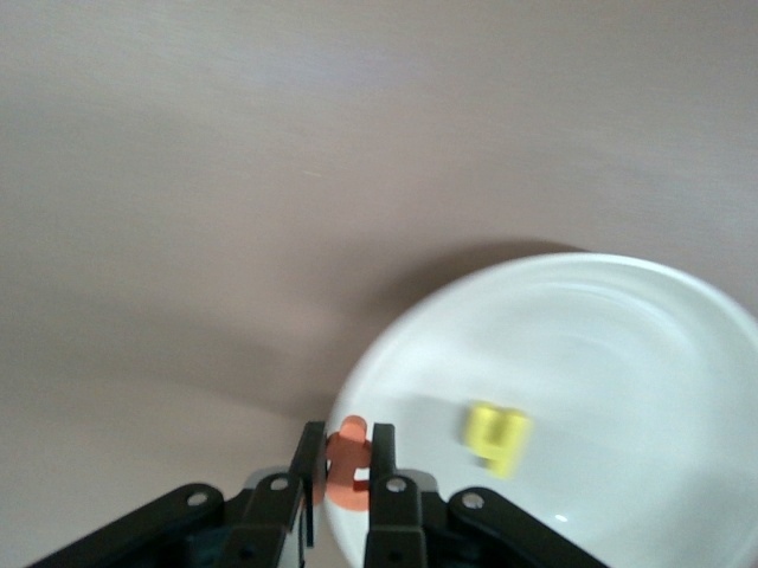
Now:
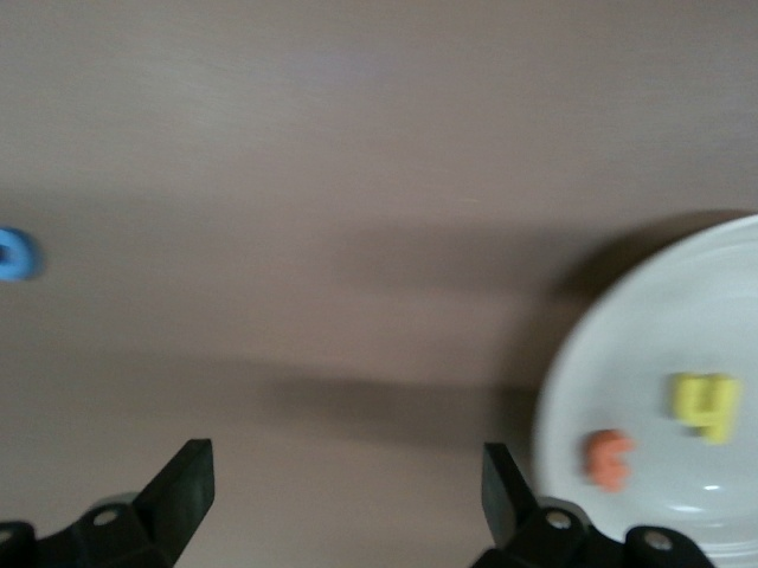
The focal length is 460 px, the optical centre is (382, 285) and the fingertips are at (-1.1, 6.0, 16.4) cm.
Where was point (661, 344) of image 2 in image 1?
[464, 368]
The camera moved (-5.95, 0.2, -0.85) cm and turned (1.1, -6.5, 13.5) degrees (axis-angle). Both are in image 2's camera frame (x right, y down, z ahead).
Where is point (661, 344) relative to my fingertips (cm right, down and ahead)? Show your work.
In image 1: (464, 368)
Lens distortion: small
Without the rotation = (464, 368) rotated by (-1.1, 6.5, -13.5) degrees = (538, 351)
Shift in x = 538 − 661 = -123 px
Pixels from centre = 538 − 382 = 156 px
Depth = (focal length × move right − pixels from centre × move ahead) ÷ shift = (460 × (-5.95) − 156 × (-0.85)) ÷ (-123) = (-2737 − (-132.6)) ÷ (-123) = -2604.4 ÷ (-123) = 21.2 cm
Right of the camera ≈ 13.0 cm
Down from the camera ≈ 2.8 cm
From the fingertips = (right, down, depth) − fingertips = (13.0, 2.8, 21.2) − (-1.1, 6.0, 16.4) = (14.1, -3.2, 4.8) cm
Between the fingers? no
